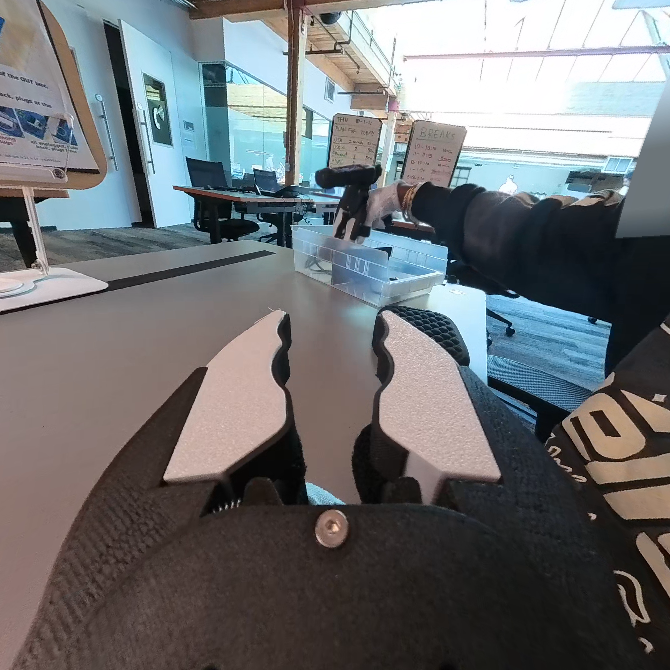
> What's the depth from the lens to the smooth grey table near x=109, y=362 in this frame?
Looks like 29.2 centimetres.
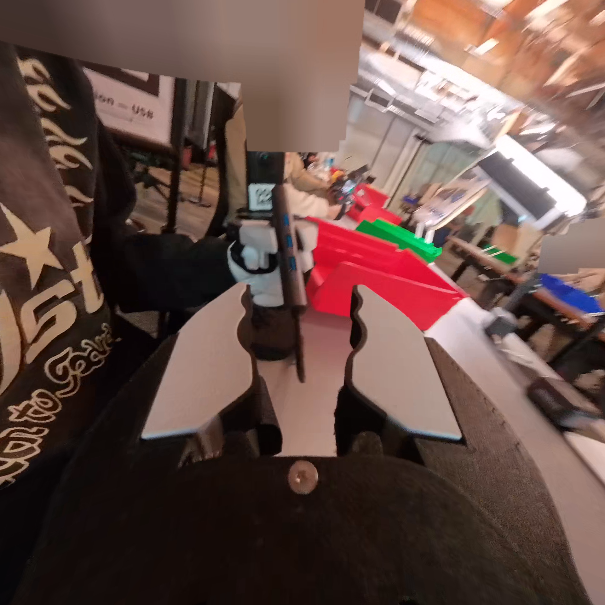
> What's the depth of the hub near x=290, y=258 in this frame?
Looks like 18.5 centimetres.
